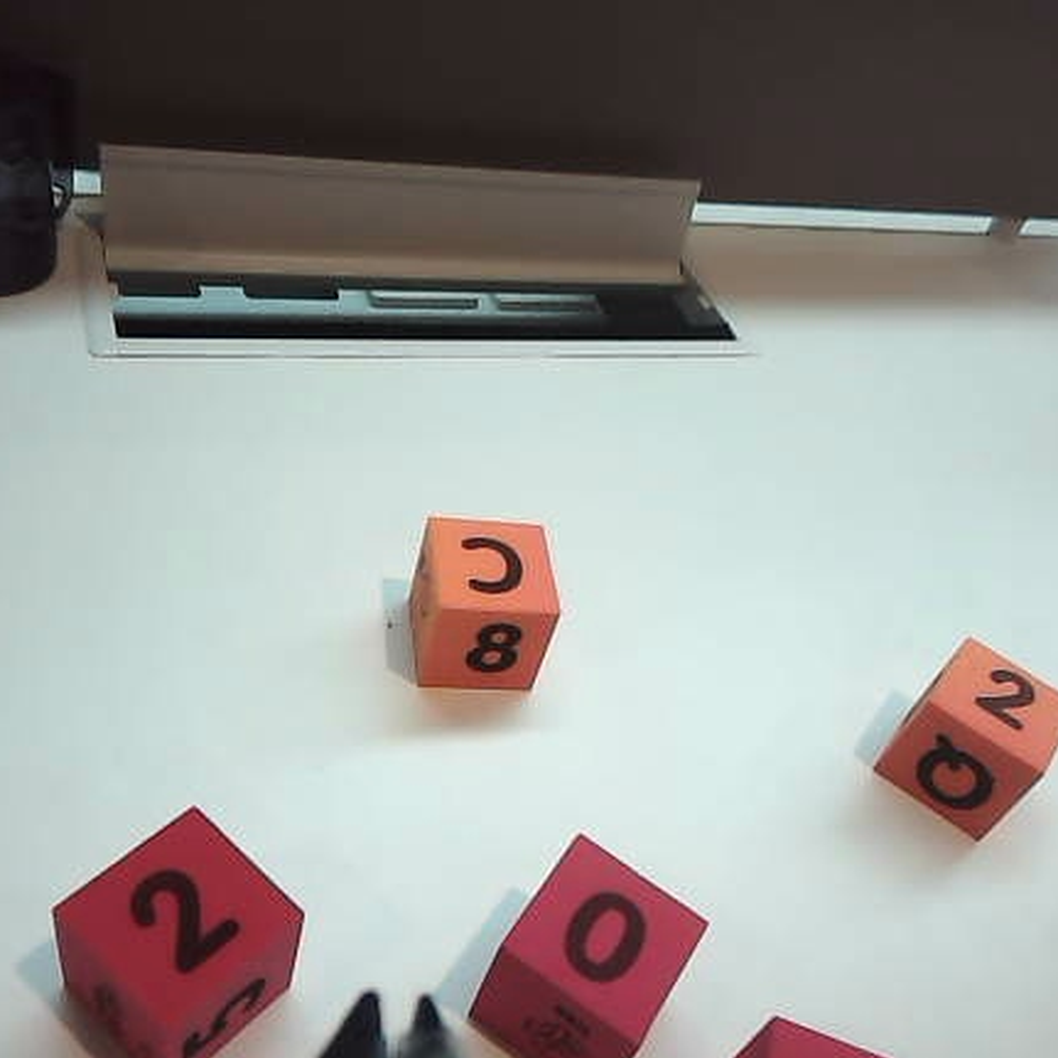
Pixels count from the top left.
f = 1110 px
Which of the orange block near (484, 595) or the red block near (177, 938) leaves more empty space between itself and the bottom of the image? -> the orange block
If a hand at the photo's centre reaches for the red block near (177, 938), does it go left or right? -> left
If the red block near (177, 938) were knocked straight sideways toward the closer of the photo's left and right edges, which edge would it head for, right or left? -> left
